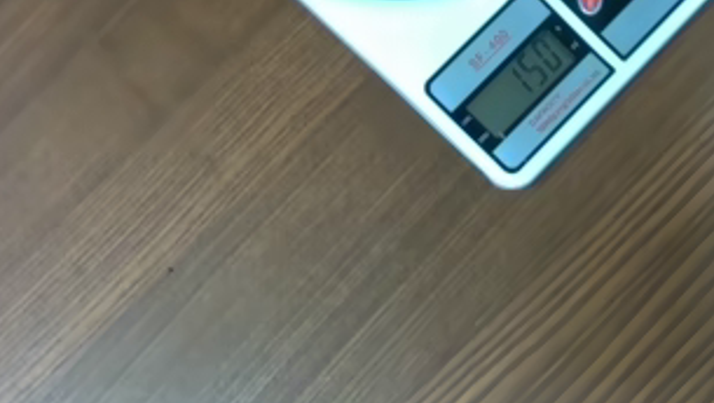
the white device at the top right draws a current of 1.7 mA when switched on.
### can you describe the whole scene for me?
a brown surface with a wood grain pattern fills most of the view. the corner of a white digital kitchen scale pokes in at the top right, with its grey display showing digits. the rest of the surface looks empty apart from a tiny dark speck on the left.

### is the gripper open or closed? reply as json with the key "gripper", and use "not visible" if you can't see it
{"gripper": "not visible"}

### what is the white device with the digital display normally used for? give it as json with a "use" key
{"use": "weighing things, such as food ingredients"}

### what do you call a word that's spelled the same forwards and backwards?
it's called a palindrome.

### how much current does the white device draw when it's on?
it draws 1.7 mA when it's on.

### How far away from the viewer does the grey LCD @ (523, 80) sit?
33.1 cm

### What's the camera depth reading for the spot at (392, 130)?
35.6 cm

